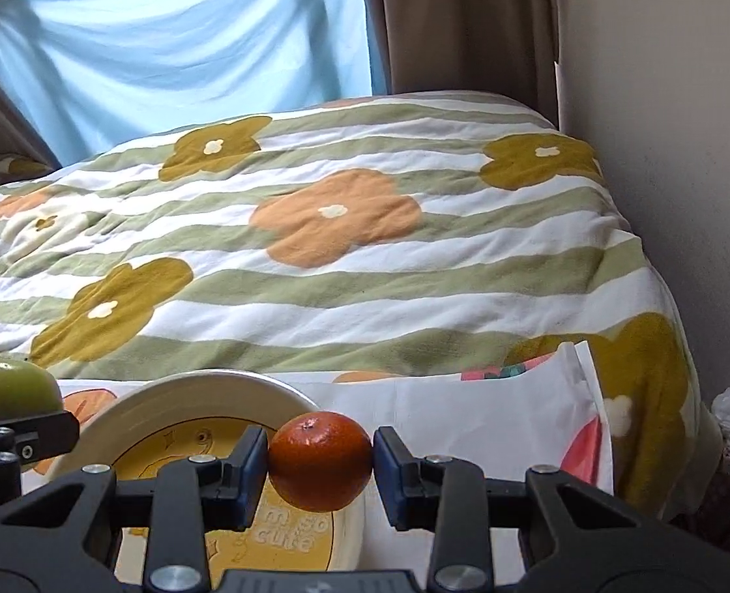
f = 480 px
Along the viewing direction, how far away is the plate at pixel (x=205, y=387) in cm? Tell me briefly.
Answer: Somewhere near 29.1cm.
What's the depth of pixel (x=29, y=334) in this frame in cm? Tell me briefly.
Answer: 70.3cm from the camera.
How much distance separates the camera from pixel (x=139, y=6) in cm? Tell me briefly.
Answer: 119.7cm, roughly.
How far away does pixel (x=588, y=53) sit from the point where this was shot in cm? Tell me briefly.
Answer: Looks like 96.3cm.
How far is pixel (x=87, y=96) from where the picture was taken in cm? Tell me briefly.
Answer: That's 135.9cm.
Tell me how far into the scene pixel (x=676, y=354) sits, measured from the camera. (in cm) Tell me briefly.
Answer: Somewhere near 48.7cm.
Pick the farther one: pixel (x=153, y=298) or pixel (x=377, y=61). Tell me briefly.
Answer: That's pixel (x=377, y=61).
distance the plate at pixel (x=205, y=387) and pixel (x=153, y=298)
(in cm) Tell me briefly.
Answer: Close to 46.6cm.
